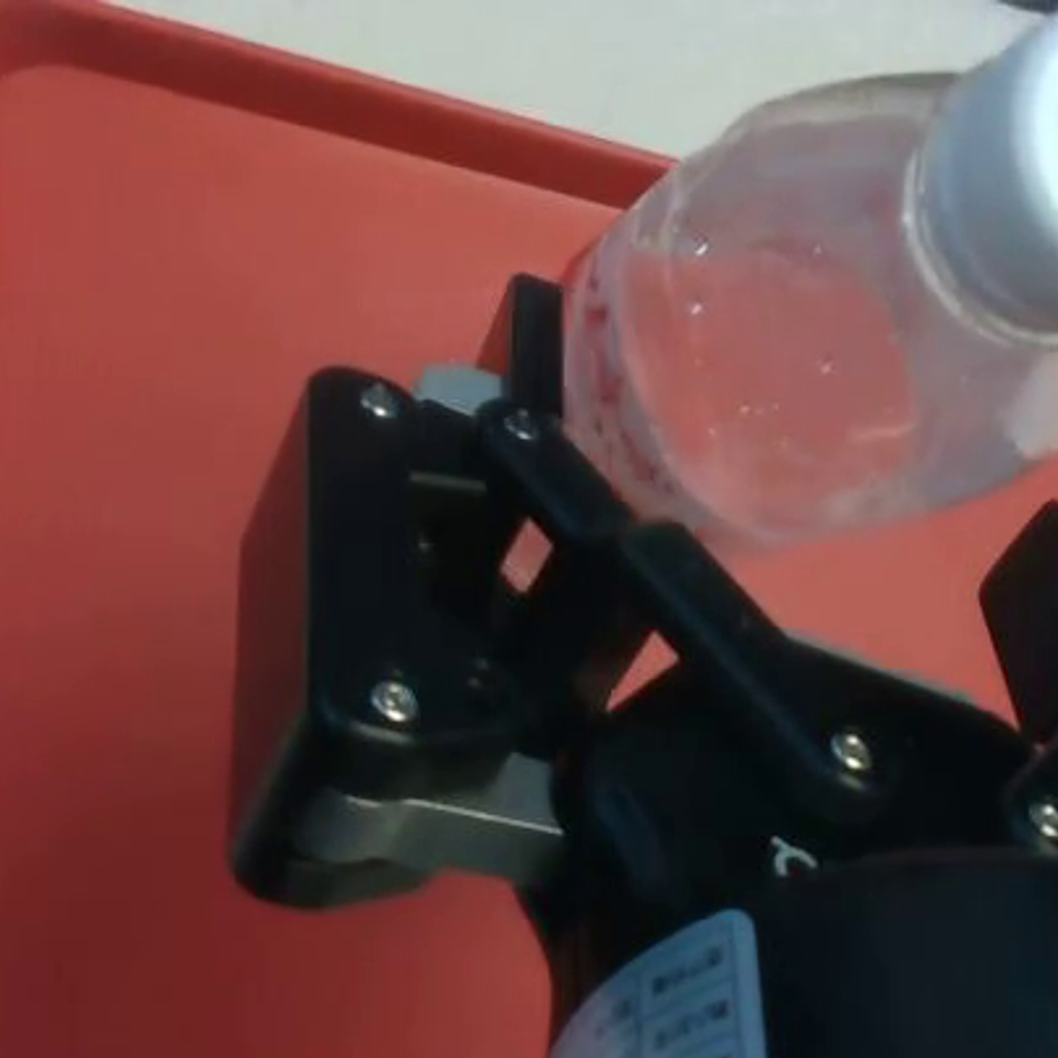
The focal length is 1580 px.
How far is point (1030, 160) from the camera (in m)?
0.163
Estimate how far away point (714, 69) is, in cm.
40.1
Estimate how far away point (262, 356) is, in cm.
36.2
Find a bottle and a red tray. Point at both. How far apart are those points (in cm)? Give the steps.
Bottle: at (855, 314), depth ~ 19.8 cm
Red tray: at (64, 254), depth ~ 35.0 cm
Gap in the image plane ~ 15.5 cm
Depth gap = 35.0 - 19.8 = 15.2 cm
Straight-line distance = sqrt(gap in the image plane**2 + depth gap**2) = sqrt(15.5**2 + 15.2**2) = 21.7 cm
